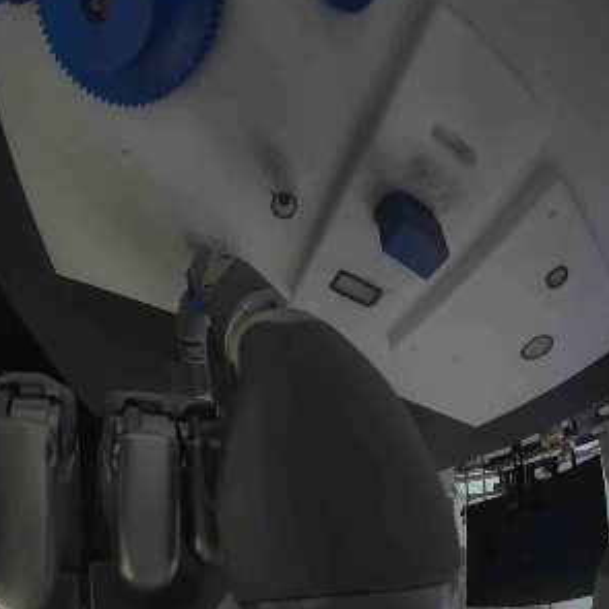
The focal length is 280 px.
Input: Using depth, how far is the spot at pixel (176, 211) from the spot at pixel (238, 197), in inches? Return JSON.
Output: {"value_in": 1.3}
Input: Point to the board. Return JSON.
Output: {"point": [238, 143]}
